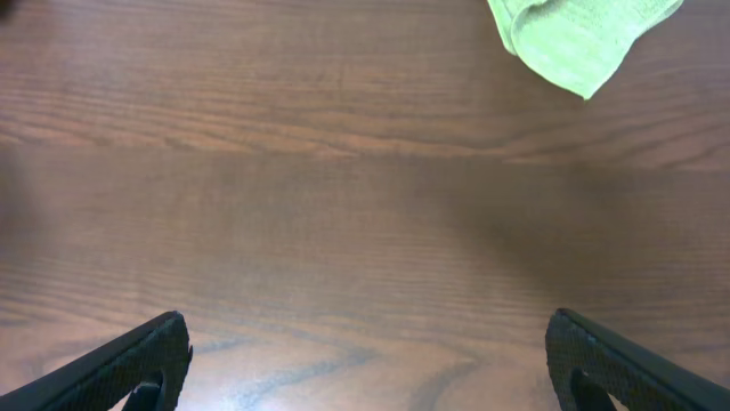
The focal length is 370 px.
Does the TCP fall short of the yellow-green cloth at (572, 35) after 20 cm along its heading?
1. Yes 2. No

1. Yes

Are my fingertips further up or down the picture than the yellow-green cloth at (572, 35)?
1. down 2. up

1. down

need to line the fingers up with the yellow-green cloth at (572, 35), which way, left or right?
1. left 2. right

2. right

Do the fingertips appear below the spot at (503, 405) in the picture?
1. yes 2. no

2. no

